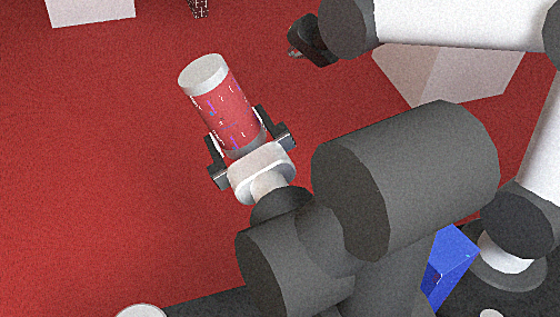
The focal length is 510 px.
the bottle at pixel [222, 106] → the spot at pixel [510, 171] length: 74.9 inches.
the bottle at pixel [222, 106] camera distance: 25.8 inches.
the spot at pixel [116, 278] → the spot at pixel [441, 2] length: 56.6 inches.
the spot at pixel [268, 214] depth from viewpoint: 20.2 inches.
real distance the spot at pixel [461, 138] to the spot at pixel [178, 59]: 91.0 inches.
depth reading for the spot at pixel [320, 61]: 37.0 inches.
viewer distance to the spot at pixel [461, 138]: 15.5 inches.
